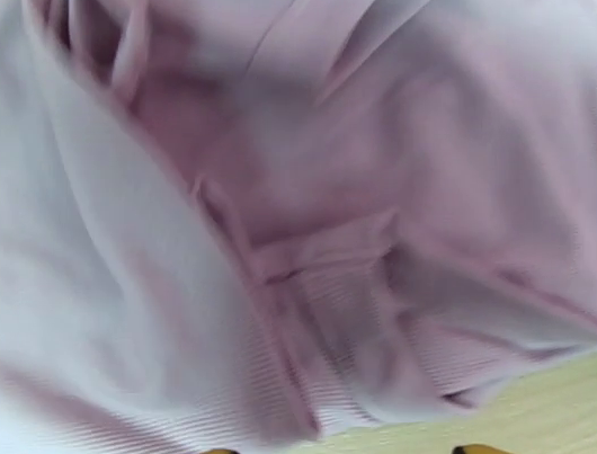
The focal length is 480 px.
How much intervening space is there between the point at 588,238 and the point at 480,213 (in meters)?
0.06

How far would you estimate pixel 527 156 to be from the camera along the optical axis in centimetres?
18.7

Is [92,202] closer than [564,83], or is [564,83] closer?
[92,202]

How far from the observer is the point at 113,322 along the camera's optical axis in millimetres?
153

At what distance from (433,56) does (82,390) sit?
188 mm

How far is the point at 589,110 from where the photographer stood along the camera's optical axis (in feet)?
0.65

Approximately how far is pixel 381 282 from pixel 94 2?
151 millimetres

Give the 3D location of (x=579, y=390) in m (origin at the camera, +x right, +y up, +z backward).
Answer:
(0.130, -0.077, -0.183)

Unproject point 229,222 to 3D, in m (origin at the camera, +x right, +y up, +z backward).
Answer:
(-0.023, 0.002, -0.159)

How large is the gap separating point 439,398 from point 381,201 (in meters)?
0.08

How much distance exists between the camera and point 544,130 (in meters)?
0.19

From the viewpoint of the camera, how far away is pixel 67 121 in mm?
143

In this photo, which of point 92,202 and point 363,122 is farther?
point 363,122

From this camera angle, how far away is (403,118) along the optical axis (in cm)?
17.8

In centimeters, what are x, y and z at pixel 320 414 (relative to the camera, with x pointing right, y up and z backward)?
(0.7, -6.7, -16.2)

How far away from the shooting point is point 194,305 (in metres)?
0.15

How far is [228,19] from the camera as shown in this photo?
167mm

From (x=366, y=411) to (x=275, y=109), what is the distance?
11.5 centimetres

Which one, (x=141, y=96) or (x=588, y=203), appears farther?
(x=588, y=203)

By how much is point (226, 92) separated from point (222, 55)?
0.59 inches

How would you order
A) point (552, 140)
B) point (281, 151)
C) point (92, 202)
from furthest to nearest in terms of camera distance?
1. point (552, 140)
2. point (281, 151)
3. point (92, 202)

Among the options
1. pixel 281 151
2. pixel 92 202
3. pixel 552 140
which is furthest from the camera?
pixel 552 140

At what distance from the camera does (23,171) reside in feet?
0.50
